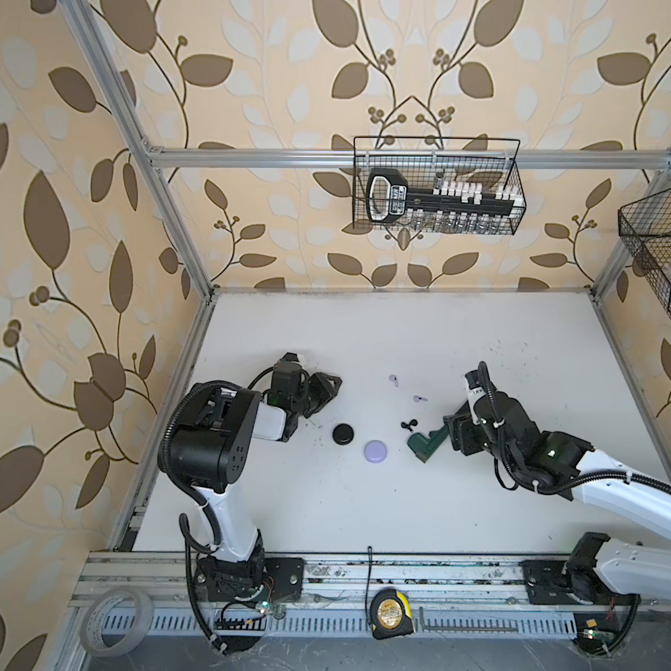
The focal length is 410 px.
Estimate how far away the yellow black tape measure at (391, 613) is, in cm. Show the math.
Edge pixels: (369, 613), (413, 613)
Physical size ~ 7.4 cm
Apparent size = 413 - 369 = 44 px
Distance = focal length * physical size / apparent size = 410 * 7.4 / 44 = 69.0 cm
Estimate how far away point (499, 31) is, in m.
0.765
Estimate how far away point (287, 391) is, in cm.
79.5
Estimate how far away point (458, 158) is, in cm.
91.6
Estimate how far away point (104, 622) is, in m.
0.712
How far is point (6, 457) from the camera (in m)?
0.604
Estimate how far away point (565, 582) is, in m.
0.745
